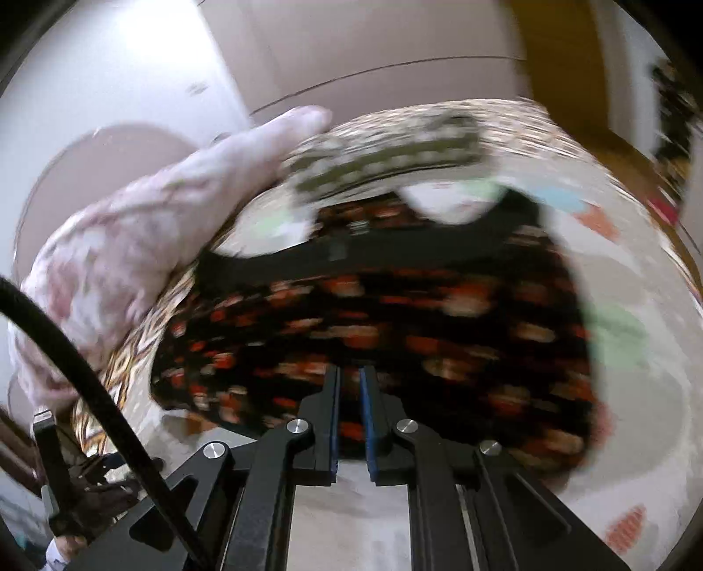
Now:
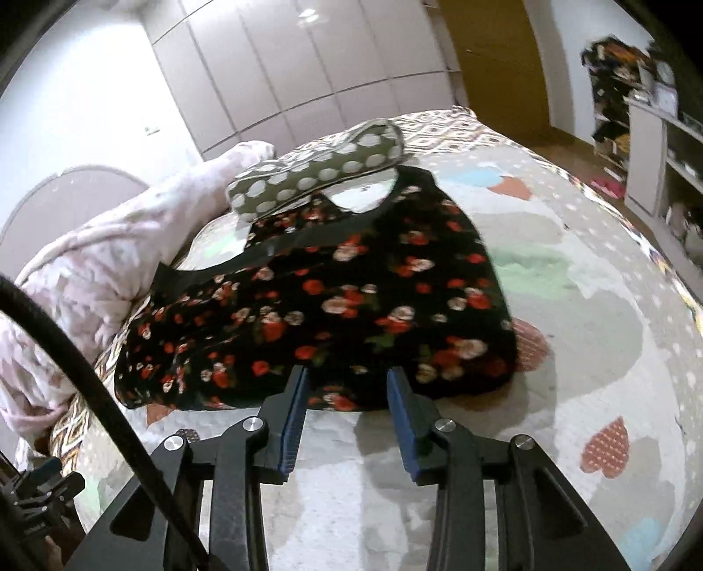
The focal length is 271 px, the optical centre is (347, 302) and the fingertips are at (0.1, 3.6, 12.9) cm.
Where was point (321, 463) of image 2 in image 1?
[376, 515]
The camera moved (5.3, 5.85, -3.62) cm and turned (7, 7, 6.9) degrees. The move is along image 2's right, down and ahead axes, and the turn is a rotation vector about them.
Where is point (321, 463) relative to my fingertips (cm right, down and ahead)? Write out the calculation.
Match in image 1: (376, 515)
Lens distortion: too large to triangulate
Depth: about 17.5 cm
Right of the camera: about -1.9 cm
Down from the camera: about 12.0 cm
Offset = (right, down, depth) - fingertips = (-1.9, 12.0, 17.5) - (0.1, 3.6, 12.9) = (-2.0, 8.4, 4.6) cm
If I closed now, would that point be between the fingertips? no
